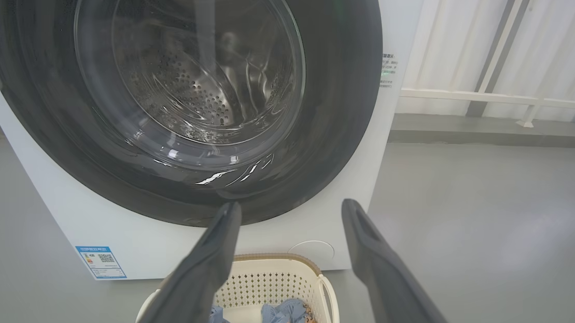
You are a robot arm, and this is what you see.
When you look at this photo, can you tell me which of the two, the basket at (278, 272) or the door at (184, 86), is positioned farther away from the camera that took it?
The basket.
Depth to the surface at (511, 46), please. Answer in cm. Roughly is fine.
Around 110 centimeters.
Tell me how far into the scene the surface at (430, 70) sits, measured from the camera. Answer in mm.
Around 1195 millimeters.
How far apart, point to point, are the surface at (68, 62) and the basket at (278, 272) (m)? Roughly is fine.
Around 0.46 meters.
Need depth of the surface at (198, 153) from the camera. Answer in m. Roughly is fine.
Around 0.42 meters.
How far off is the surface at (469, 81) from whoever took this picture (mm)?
Around 1222 millimeters.
